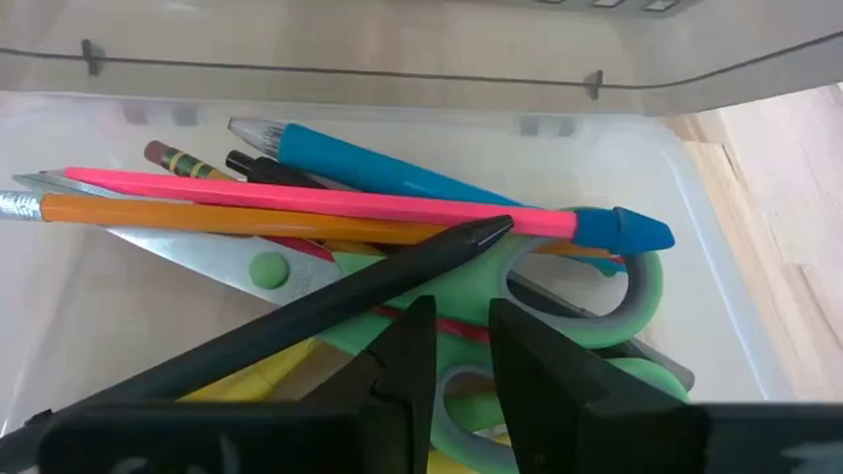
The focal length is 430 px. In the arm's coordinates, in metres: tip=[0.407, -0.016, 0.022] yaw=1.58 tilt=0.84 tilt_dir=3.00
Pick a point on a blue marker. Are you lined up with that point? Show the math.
Blue marker: pixel (382, 166)
Going straight down, the gripper lands at: (464, 314)
Gap right in the picture ≈ -0.023 m
Gap up in the picture ≈ 0.045 m
Picture right, in the arm's axes = (cos(yaw), sin(yaw)) = (cos(1.58), sin(1.58)) = (-0.009, 1.000)
Picture up, in the arm's axes = (-sin(yaw), cos(yaw)) = (-1.000, -0.009)
Move = gap right × picture right + gap up × picture up = -0.023 × (-0.009, 1.000) + 0.045 × (-1.000, -0.009) = (-0.045, -0.023) m
Target = tip + move = (0.407, -0.016) + (-0.045, -0.023) = (0.362, -0.039) m
Length of the move = √((-0.045)² + (-0.023)²) = 0.051 m
Lined up (within 0.02 m)? 0.051 ≥ 0.02, so no
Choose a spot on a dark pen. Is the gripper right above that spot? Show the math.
Dark pen: pixel (329, 303)
Going straight down, the gripper lands at: (464, 314)
Gap right in the picture ≈ -0.033 m
Gap up in the picture ≈ -0.001 m
Picture right, in the arm's axes = (cos(yaw), sin(yaw)) = (cos(1.58), sin(1.58)) = (-0.009, 1.000)
Picture up, in the arm's axes = (-sin(yaw), cos(yaw)) = (-1.000, -0.009)
Move = gap right × picture right + gap up × picture up = -0.033 × (-0.009, 1.000) + (-0.001) × (-1.000, -0.009) = (0.001, -0.033) m
Target = tip + move = (0.407, -0.016) + (0.001, -0.033) = (0.408, -0.049) m
Length of the move = √(0.001² + (-0.033)²) = 0.033 m
Lined up (within 0.02 m)? 0.033 ≥ 0.02, so no
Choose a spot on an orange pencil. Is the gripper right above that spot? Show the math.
Orange pencil: pixel (198, 216)
Going straight down, the gripper lands at: (464, 314)
Gap right in the picture ≈ -0.070 m
Gap up in the picture ≈ 0.024 m
Picture right, in the arm's axes = (cos(yaw), sin(yaw)) = (cos(1.58), sin(1.58)) = (-0.009, 1.000)
Picture up, in the arm's axes = (-sin(yaw), cos(yaw)) = (-1.000, -0.009)
Move = gap right × picture right + gap up × picture up = -0.070 × (-0.009, 1.000) + 0.024 × (-1.000, -0.009) = (-0.023, -0.070) m
Target = tip + move = (0.407, -0.016) + (-0.023, -0.070) = (0.384, -0.086) m
Length of the move = √((-0.023)² + (-0.070)²) = 0.074 m
Lined up (within 0.02 m)? 0.074 ≥ 0.02, so no
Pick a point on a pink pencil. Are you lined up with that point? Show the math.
Pink pencil: pixel (329, 204)
Going straight down, the gripper lands at: (464, 314)
Gap right in the picture ≈ -0.036 m
Gap up in the picture ≈ 0.027 m
Picture right, in the arm's axes = (cos(yaw), sin(yaw)) = (cos(1.58), sin(1.58)) = (-0.009, 1.000)
Picture up, in the arm's axes = (-sin(yaw), cos(yaw)) = (-1.000, -0.009)
Move = gap right × picture right + gap up × picture up = -0.036 × (-0.009, 1.000) + 0.027 × (-1.000, -0.009) = (-0.027, -0.036) m
Target = tip + move = (0.407, -0.016) + (-0.027, -0.036) = (0.380, -0.052) m
Length of the move = √((-0.027)² + (-0.036)²) = 0.045 m
Lined up (within 0.02 m)? 0.045 ≥ 0.02, so no
